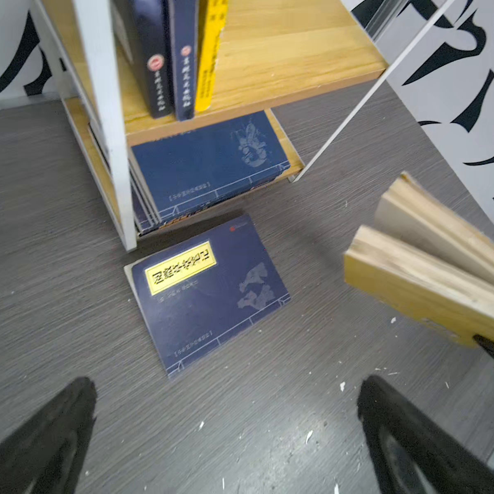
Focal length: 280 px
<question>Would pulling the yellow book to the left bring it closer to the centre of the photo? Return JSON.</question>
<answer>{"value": "yes"}</answer>
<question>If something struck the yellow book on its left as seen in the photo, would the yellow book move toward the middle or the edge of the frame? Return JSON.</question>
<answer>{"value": "the edge"}</answer>
